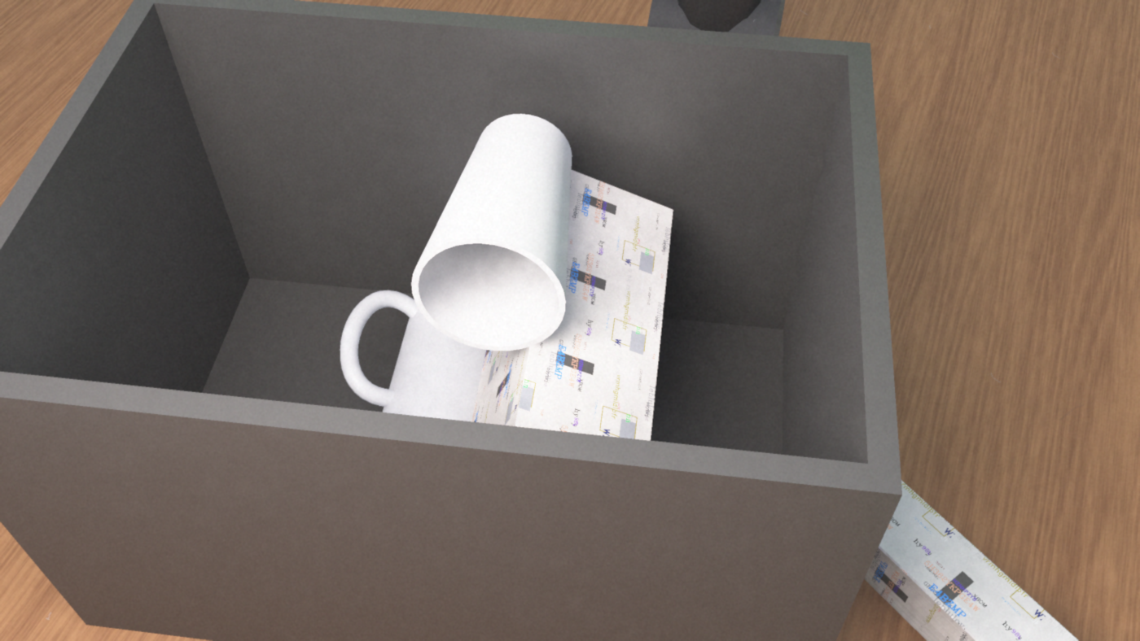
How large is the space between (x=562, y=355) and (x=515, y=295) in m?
0.042

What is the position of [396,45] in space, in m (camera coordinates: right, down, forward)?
(-0.090, -0.144, 0.572)

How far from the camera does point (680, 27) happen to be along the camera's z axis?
703 millimetres

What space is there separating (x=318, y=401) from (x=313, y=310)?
74 millimetres

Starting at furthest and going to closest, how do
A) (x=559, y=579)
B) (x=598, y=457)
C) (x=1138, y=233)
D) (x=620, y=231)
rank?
1. (x=1138, y=233)
2. (x=620, y=231)
3. (x=559, y=579)
4. (x=598, y=457)

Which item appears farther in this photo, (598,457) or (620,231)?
(620,231)

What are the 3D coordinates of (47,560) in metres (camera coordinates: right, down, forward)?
(-0.251, 0.116, 0.527)

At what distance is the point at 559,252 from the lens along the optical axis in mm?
500

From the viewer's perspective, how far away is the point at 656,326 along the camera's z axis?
1.829 ft

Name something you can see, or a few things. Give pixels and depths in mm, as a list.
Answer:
- cup (514, 215): 491 mm

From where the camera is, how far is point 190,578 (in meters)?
0.522

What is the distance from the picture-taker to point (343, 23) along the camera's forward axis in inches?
22.27

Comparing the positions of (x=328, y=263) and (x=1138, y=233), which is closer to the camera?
(x=328, y=263)

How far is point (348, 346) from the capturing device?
1.994 ft

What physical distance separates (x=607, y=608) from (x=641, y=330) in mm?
140

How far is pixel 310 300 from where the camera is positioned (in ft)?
2.384

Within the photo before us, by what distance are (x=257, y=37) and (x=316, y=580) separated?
28.4 centimetres

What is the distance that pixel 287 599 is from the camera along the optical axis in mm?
525
